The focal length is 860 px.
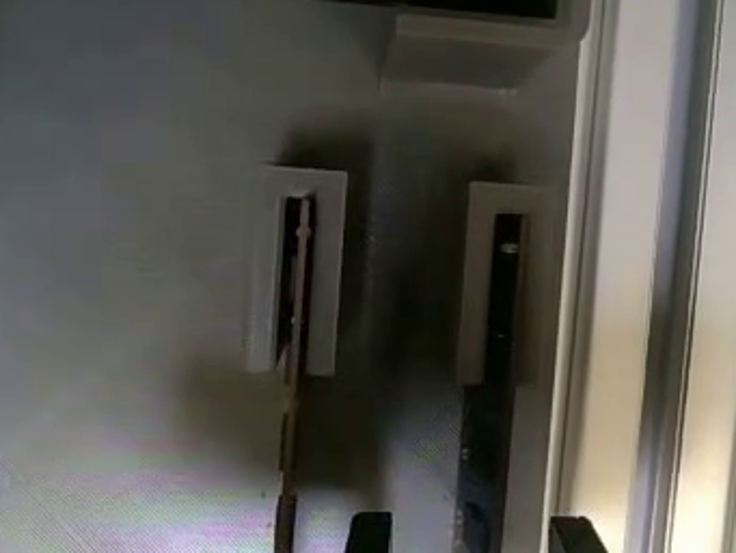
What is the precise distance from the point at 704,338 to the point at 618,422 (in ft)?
0.08

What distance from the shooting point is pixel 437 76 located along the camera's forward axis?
160 mm

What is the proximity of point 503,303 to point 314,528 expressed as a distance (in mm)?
59

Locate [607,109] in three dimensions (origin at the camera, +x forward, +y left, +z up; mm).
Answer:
(170, -49, 34)

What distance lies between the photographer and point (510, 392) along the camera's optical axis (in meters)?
0.15

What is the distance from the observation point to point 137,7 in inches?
6.28

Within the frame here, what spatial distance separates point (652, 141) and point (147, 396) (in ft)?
0.37

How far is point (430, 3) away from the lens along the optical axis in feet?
0.48

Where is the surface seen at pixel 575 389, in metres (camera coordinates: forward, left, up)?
(0.174, -0.043, -0.023)

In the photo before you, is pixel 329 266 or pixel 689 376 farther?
pixel 689 376

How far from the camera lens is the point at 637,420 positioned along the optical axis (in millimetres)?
175

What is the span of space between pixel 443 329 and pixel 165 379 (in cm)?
5.4

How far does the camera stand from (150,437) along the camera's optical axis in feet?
0.54

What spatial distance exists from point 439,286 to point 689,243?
0.176 feet

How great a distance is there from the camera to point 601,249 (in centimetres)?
17.2

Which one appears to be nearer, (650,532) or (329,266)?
(329,266)

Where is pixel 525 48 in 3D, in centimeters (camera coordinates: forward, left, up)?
(14.4, -2.7, 3.9)

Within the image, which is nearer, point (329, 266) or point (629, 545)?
point (329, 266)

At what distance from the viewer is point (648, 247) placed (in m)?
0.17

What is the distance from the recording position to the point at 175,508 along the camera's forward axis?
0.17 meters

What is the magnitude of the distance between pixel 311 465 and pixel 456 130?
71 mm
